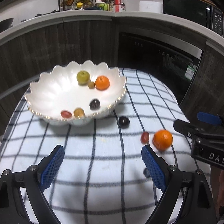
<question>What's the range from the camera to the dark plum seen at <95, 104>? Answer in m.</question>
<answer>Maybe 0.260 m.</answer>
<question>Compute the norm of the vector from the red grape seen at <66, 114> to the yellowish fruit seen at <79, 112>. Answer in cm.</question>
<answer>Around 3.6 cm.</answer>
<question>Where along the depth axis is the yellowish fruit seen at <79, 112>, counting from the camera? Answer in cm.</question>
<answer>The camera is 23.2 cm from the yellowish fruit seen at <79, 112>.</answer>
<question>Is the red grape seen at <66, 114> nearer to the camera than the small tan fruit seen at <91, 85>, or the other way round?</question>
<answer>The red grape is nearer.</answer>
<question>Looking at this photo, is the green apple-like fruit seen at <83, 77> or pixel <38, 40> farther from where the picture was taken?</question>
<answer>It's pixel <38, 40>.</answer>
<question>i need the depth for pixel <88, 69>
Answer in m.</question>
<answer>Roughly 0.365 m from the viewpoint.</answer>
